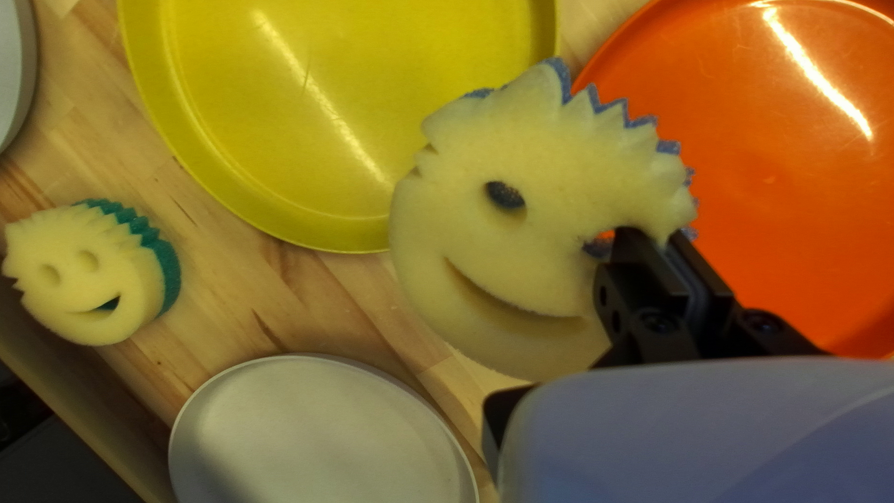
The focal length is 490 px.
If the camera image were flipped horizontally, on which side of the smiley-shaped sponge located at (541, 172) would the pale yellow smiley sponge located at (91, 262) appear, right or left?
A. left
B. right
B
Knock the smiley-shaped sponge located at (541, 172) into the pale yellow smiley sponge located at (91, 262): which way does the pale yellow smiley sponge located at (91, 262) go on camera, right or left?
A. right
B. left
B
